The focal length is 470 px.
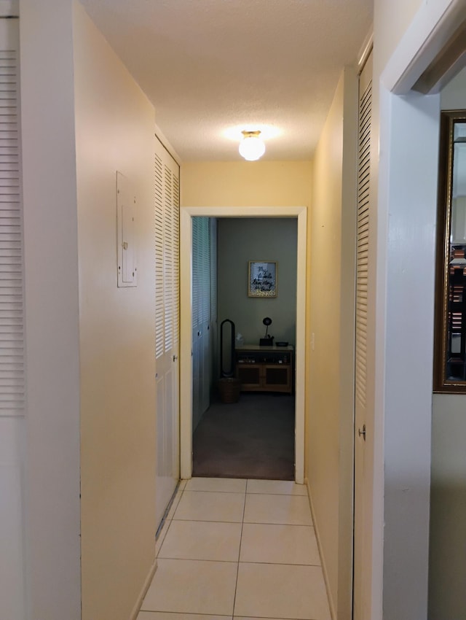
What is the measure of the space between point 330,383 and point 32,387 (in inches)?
55.3

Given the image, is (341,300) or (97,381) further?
(341,300)

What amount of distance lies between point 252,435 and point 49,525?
3.21m

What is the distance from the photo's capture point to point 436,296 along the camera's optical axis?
1439 mm

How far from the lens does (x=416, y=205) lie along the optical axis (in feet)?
3.73

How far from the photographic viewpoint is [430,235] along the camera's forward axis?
44.5 inches

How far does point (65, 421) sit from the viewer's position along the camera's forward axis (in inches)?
59.0

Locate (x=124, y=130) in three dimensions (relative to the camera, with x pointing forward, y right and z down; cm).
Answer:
(195, -45, -74)

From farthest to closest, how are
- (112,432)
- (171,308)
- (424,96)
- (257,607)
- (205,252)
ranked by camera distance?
(205,252)
(171,308)
(257,607)
(112,432)
(424,96)

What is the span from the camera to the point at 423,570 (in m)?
1.18

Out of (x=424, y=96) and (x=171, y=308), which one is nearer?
(x=424, y=96)

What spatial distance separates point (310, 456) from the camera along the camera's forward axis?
3.48m

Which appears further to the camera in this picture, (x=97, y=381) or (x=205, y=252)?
(x=205, y=252)

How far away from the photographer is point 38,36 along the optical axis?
144 centimetres

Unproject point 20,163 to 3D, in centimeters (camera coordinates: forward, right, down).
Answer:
(153, -69, -47)

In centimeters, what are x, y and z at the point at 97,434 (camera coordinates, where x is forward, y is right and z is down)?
(166, -47, 44)

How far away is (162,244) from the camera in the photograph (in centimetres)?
301

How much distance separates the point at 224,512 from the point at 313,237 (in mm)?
1980

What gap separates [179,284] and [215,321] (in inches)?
109

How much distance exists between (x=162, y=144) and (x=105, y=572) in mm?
2319

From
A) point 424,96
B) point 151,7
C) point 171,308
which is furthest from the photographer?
point 171,308

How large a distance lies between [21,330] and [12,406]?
256mm

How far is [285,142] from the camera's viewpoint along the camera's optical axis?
3021mm
